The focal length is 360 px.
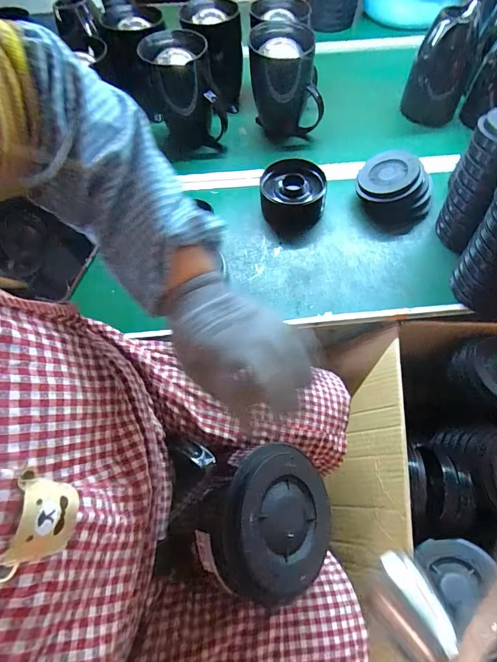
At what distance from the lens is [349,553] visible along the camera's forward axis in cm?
51.5

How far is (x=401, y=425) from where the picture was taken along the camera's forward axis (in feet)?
1.692

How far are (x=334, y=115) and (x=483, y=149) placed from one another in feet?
2.124

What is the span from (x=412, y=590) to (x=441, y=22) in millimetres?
928

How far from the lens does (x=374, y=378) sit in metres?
0.583

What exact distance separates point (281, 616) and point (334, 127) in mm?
1164

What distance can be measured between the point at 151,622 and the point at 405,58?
4.282 ft

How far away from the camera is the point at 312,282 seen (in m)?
0.608

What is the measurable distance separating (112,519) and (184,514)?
0.484 feet

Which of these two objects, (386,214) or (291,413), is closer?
(291,413)

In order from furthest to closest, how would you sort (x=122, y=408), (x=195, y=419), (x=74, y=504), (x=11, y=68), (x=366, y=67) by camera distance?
(x=366, y=67), (x=195, y=419), (x=122, y=408), (x=11, y=68), (x=74, y=504)

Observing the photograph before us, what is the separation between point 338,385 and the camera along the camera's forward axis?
1.567 feet

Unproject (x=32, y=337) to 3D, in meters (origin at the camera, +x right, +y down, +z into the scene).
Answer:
(-0.140, 0.003, 0.246)

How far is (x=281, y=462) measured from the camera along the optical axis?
1.142ft

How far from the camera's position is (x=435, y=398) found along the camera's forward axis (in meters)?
0.616

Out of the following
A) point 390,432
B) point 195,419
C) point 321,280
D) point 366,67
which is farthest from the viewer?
point 366,67

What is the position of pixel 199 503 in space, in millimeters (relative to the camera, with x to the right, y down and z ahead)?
(-47, 171, 373)

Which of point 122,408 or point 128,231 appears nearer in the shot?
point 128,231

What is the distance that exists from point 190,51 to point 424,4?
0.852 m

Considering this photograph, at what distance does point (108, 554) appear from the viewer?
0.244m

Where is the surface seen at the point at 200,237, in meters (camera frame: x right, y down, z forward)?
(-0.038, -0.078, 0.294)

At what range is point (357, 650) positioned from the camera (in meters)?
0.348
